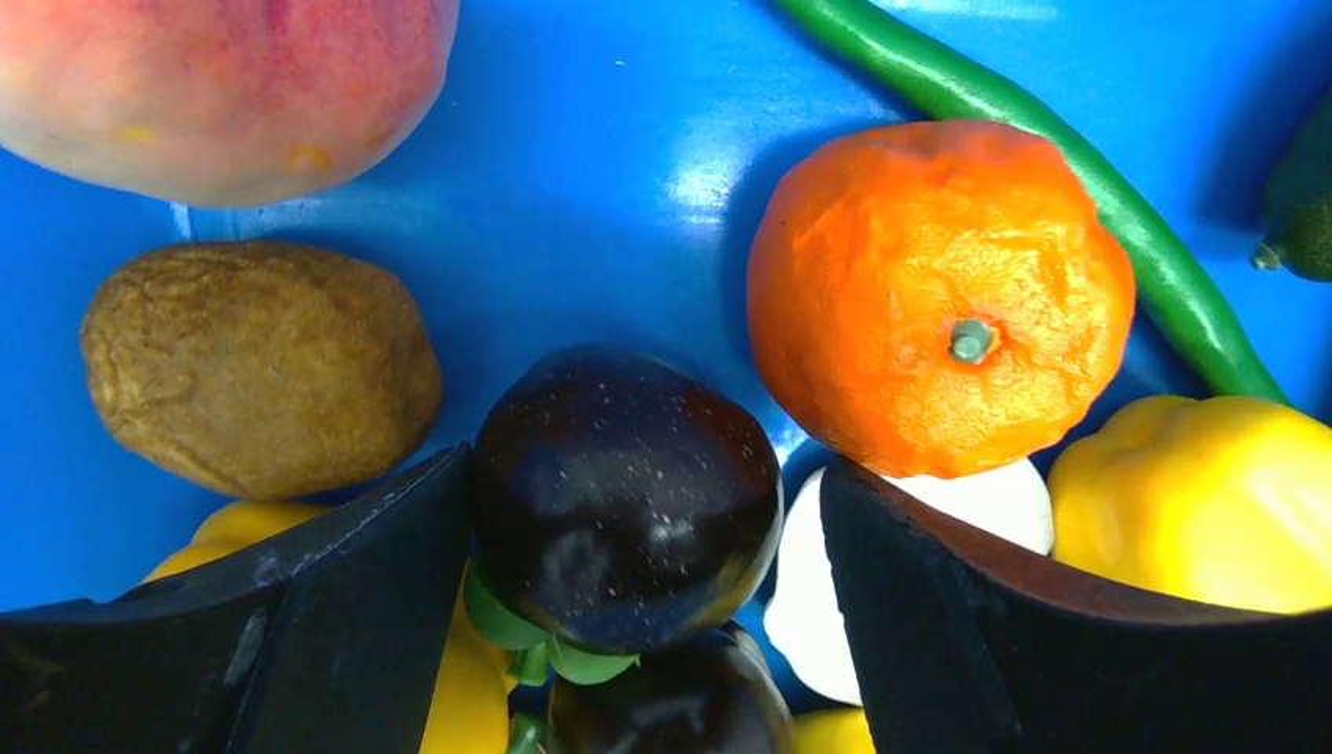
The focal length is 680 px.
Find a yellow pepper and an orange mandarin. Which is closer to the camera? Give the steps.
Yellow pepper: pixel (1210, 503), depth ≈ 13.7 cm
Orange mandarin: pixel (940, 299), depth ≈ 11.0 cm
Comparison: 11.0 < 13.7
Closer: orange mandarin
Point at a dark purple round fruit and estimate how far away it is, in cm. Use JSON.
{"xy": [625, 495], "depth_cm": 11.4}
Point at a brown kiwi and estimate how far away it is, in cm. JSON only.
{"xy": [259, 362], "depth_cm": 12.2}
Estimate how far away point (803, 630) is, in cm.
17.5
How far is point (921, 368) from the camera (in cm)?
11.4
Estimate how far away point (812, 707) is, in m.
0.190
